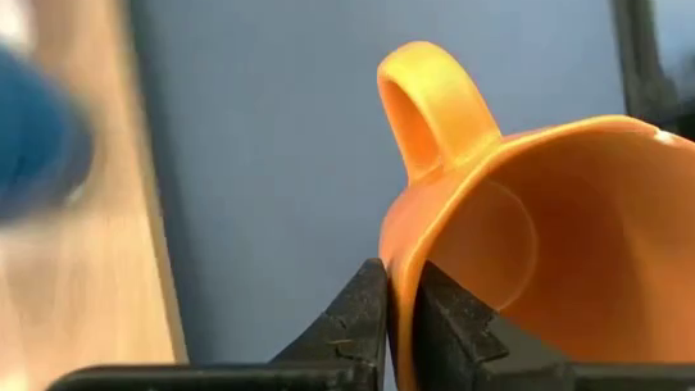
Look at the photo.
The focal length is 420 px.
Depth of the spot at (246, 28) from the viewer? No need to be exact.
Approximately 22 centimeters.

Is the spot at (494, 335) farther from the camera than the spot at (71, 80)? (yes/no)
No.

between the spot at (340, 117) and the spot at (116, 77) which is further from camera
It's the spot at (340, 117).

How far does the camera sit from the spot at (223, 251)? No need to be exact.
Approximately 22 centimeters.

What's the 3D distance the spot at (494, 335) to the spot at (71, 80)? No need to be exact.
~20 centimeters

Any idea how far the spot at (223, 251) is from the spot at (340, 117)? No need to be exact.
Approximately 9 centimeters.

does the camera sit more than 10 centimeters from the spot at (9, 337)
(yes/no)
Yes.

How much is the distance from the spot at (9, 337) to the spot at (246, 28)? No need to be exact.
The distance is about 18 centimeters.

